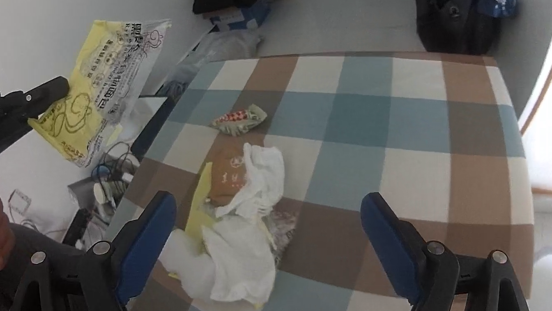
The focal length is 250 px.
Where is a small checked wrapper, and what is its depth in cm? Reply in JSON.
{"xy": [241, 119], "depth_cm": 27.5}
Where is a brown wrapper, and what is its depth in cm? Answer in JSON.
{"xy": [229, 178], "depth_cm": 23.7}
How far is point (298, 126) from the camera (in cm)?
26.6
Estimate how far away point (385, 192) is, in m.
0.190
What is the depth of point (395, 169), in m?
0.199
